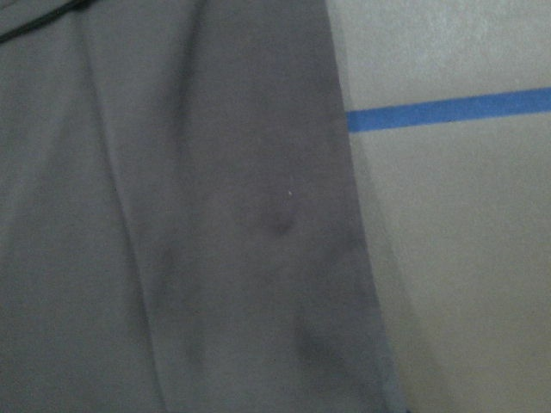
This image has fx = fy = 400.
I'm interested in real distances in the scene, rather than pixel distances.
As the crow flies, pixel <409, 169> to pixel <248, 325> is ten centimetres.
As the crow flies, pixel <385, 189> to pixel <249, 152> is six centimetres.
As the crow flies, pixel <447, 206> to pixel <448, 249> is two centimetres.
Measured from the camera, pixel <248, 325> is eighteen centimetres away.
